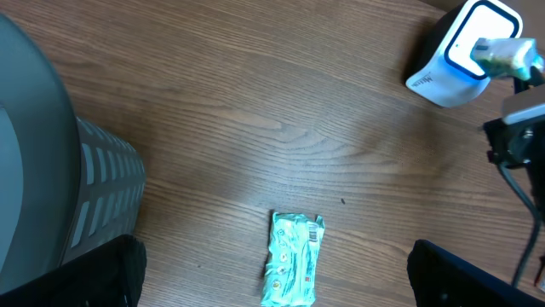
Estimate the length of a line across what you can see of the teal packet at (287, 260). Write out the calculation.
Actual span ~ 6.4 cm
Endpoints: (268, 258), (315, 264)
Span in pixels = sqrt((315 - 268)**2 + (264 - 258)**2) = 47 px
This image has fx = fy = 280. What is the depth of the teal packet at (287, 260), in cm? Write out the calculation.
Depth = focal length * actual span / span in pixels = 280 * 6.4 / 47 = 38.1 cm
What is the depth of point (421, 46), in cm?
43.5
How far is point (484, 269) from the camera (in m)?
0.44
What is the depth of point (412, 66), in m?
0.43
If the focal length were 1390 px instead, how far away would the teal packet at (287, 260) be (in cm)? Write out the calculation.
Depth = focal length * actual span / span in pixels = 1390 * 6.4 / 47 = 189.3 cm
